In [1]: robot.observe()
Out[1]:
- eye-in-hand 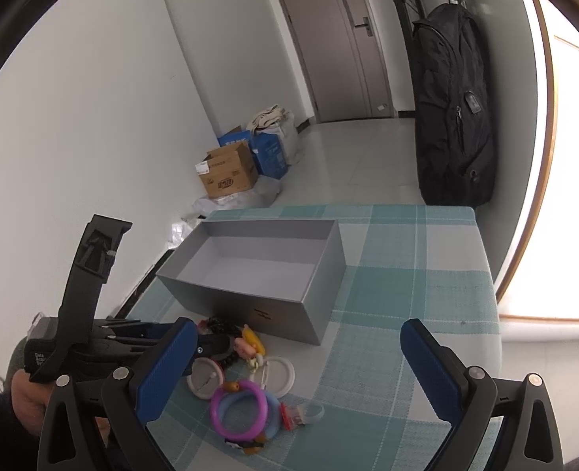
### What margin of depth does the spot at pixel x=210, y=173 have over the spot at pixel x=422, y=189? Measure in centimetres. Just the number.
69.0

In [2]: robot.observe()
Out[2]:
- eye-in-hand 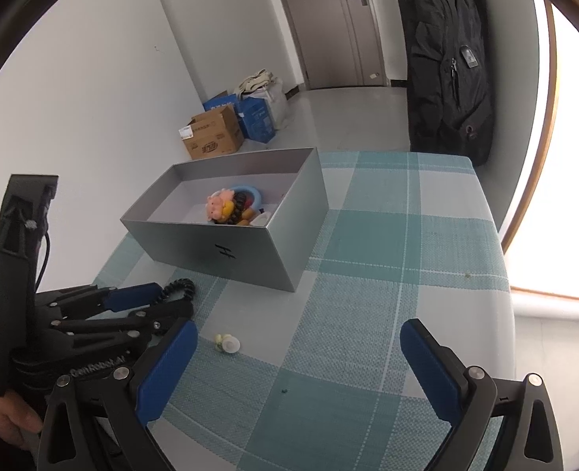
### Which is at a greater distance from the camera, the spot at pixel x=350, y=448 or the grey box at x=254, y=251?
grey box at x=254, y=251

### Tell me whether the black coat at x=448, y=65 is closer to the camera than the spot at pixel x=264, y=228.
No.

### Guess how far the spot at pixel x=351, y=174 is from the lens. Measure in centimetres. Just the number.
25.5

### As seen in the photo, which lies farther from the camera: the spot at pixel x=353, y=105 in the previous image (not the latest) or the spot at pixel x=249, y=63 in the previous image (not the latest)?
spot at pixel x=353, y=105 in the previous image (not the latest)

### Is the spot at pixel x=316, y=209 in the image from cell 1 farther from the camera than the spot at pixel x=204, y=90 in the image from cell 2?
No.

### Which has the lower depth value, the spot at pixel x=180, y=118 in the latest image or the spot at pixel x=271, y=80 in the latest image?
spot at pixel x=180, y=118 in the latest image

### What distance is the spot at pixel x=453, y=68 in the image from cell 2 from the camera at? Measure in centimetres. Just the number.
24.7

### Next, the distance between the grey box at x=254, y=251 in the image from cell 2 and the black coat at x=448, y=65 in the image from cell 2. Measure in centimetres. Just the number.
39.8

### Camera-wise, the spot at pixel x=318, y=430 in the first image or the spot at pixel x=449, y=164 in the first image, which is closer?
spot at pixel x=318, y=430 in the first image

